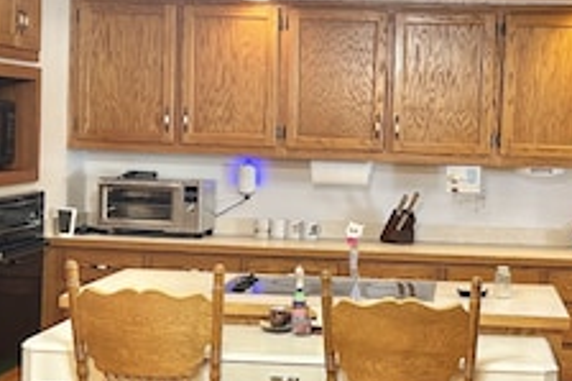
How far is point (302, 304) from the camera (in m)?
3.604
